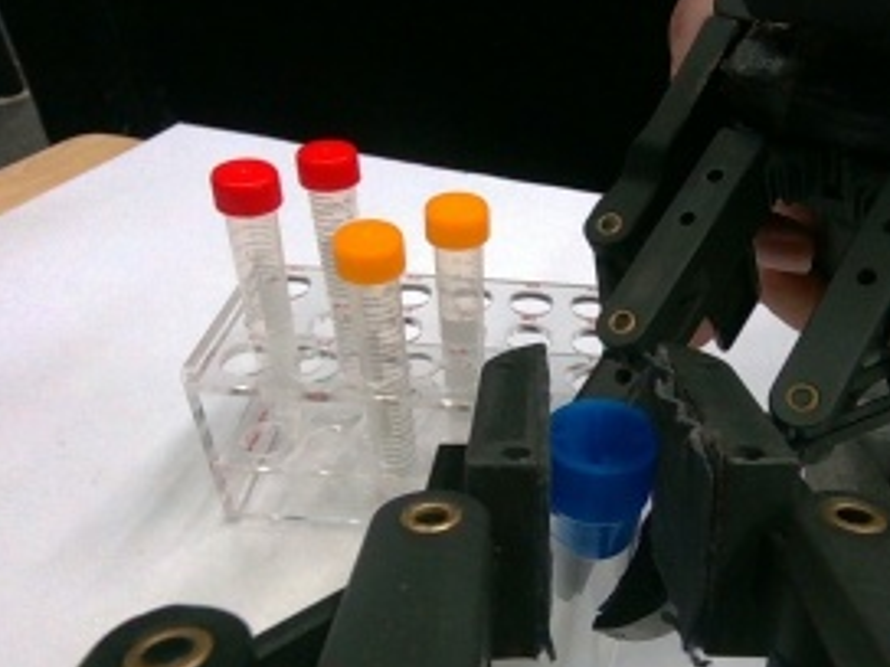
Imagine walking toward the camera from a point far beyond both objects along its line of sight. Which would you reach first, the orange cap at (x=368, y=243) or the blue cap at (x=603, y=429)?
the orange cap

Suppose a laser rangefinder on the camera measures both. Which reflection returns sooner, the orange cap at (x=368, y=243) or the blue cap at (x=603, y=429)?
the blue cap

If a wiper moved rightward across the whole photo, which would it pass later, the orange cap at (x=368, y=243) or the blue cap at (x=603, y=429)?
the blue cap

Making a two-panel strip of the blue cap at (x=603, y=429) and the orange cap at (x=368, y=243) arranged as they are in the photo, which panel goes on the right, the orange cap at (x=368, y=243) or the blue cap at (x=603, y=429)?
the blue cap

